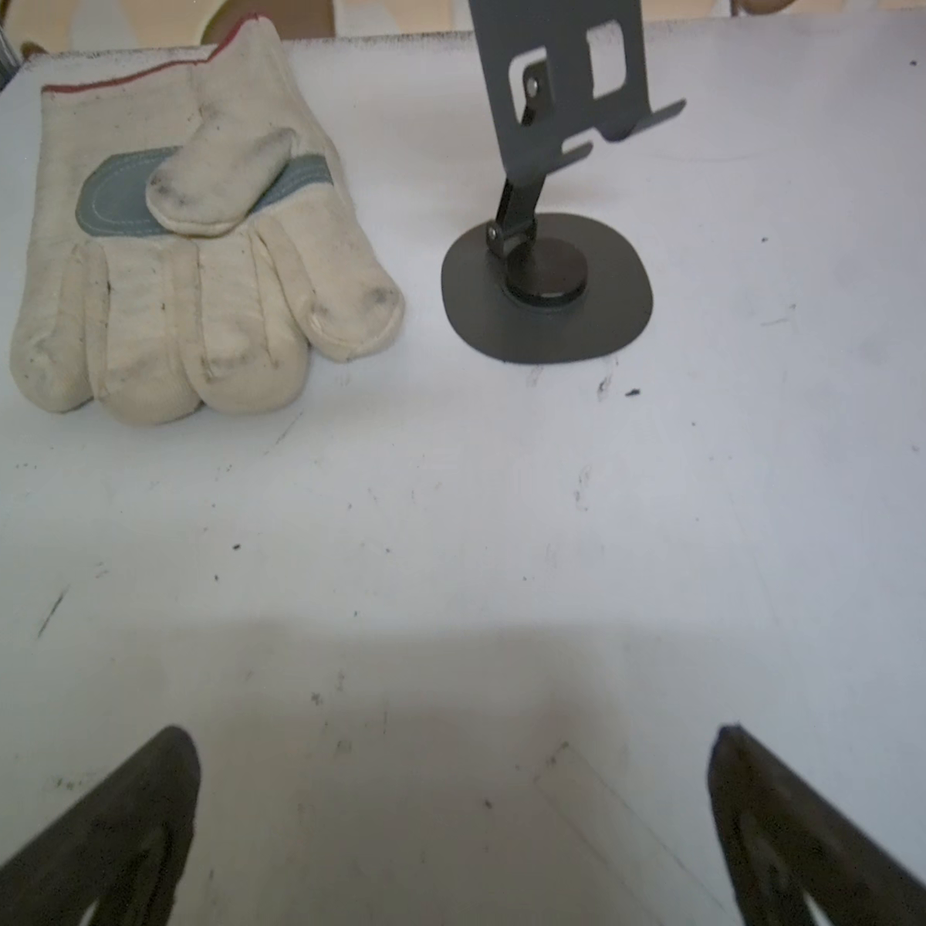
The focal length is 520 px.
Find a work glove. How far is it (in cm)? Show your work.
Position in the image: (197, 240)
Endpoints: (23, 293), (347, 186)
Size in pixels = √((347 - 23)² + (293 - 186)²) = 341 px
Actual size ≈ 13.2 cm
Distance = focal length × actual size / size in pixels = 520 × 13.2 / 341 = 20.1 cm
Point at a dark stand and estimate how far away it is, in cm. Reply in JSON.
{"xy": [547, 280], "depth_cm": 19.9}
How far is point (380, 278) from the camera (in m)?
0.19
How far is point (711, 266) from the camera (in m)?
0.21
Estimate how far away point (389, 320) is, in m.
0.18
